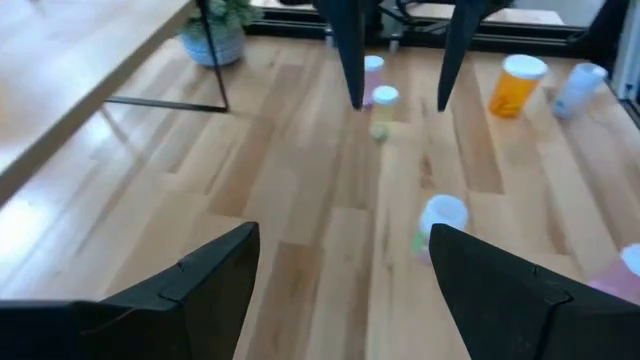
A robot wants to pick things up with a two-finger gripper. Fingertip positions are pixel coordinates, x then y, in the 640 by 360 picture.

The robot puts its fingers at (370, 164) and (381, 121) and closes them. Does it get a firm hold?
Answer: No

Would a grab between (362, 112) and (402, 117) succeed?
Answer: Yes

